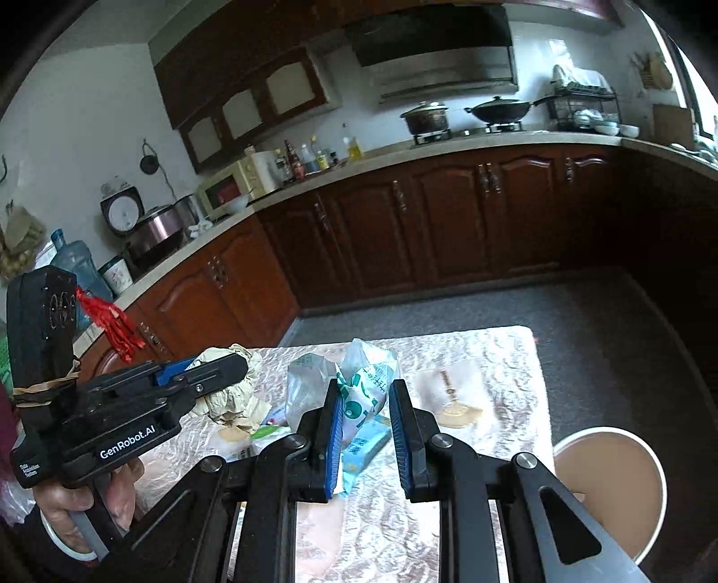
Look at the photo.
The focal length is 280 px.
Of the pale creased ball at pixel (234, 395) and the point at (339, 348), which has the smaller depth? The pale creased ball at pixel (234, 395)
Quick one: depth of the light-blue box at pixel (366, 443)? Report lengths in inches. 12 in
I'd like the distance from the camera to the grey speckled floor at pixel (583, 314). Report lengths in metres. 1.01 m
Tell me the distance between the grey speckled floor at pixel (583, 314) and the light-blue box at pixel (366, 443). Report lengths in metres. 1.28 m
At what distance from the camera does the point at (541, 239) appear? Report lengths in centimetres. 113 cm
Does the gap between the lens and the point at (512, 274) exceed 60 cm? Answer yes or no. Yes
